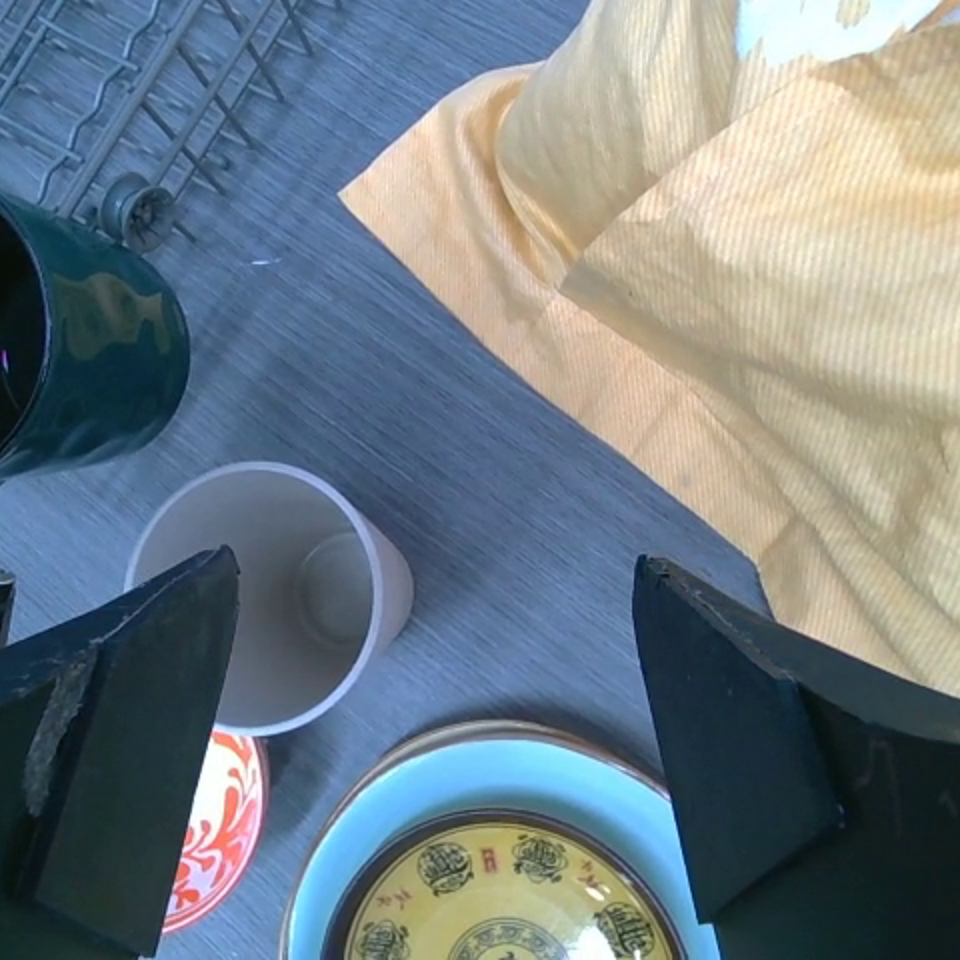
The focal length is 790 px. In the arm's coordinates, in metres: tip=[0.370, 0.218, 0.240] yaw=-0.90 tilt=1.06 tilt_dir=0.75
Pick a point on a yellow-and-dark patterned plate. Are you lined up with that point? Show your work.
Yellow-and-dark patterned plate: at (491, 885)
Where the gripper would land if it went straight down: (503, 602)
Offset right in the picture ≈ -0.004 m
Offset up in the picture ≈ -0.117 m
Picture right, in the arm's axes = (cos(yaw), sin(yaw)) = (cos(-0.90), sin(-0.90)) = (0.622, -0.783)
Picture up, in the arm's axes = (-sin(yaw), cos(yaw)) = (0.783, 0.622)
Move = offset right × picture right + offset up × picture up = -0.004 × (0.622, -0.783) + (-0.117) × (0.783, 0.622) = (-0.094, -0.070) m
Target = tip + move = (0.370, 0.218) + (-0.094, -0.070) = (0.276, 0.148) m
Distance to move = √((-0.094)² + (-0.070)²) = 0.117 m
Lined up (within 0.02 m)? 0.117 ≥ 0.02, so no
